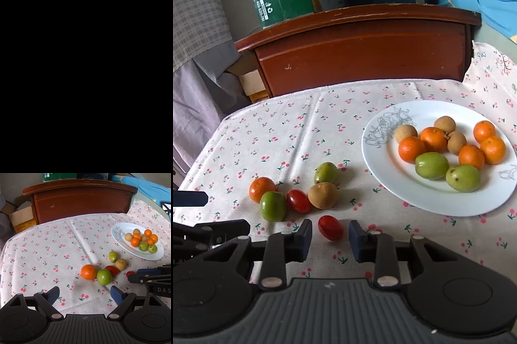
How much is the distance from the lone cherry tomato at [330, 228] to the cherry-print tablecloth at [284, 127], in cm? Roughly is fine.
22
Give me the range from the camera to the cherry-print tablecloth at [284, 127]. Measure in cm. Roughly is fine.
32
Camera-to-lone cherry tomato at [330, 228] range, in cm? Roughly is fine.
16
